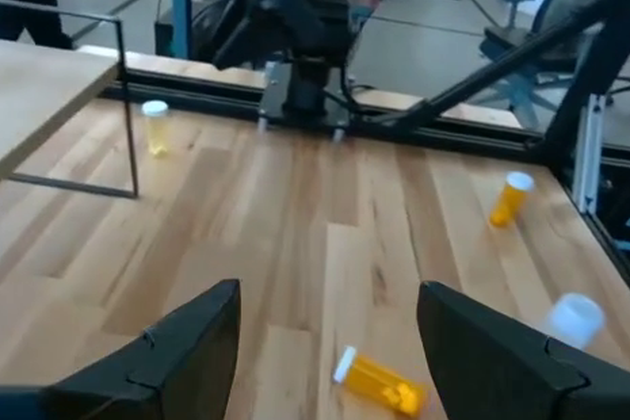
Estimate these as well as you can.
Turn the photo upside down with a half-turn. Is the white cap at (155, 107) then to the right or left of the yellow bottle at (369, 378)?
right
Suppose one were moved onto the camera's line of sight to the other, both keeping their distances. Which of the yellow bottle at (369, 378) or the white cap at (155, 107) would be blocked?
the white cap
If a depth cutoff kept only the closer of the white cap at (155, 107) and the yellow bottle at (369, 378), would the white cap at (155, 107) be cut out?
yes
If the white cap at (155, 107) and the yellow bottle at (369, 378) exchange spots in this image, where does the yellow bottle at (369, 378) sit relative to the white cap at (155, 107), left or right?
left
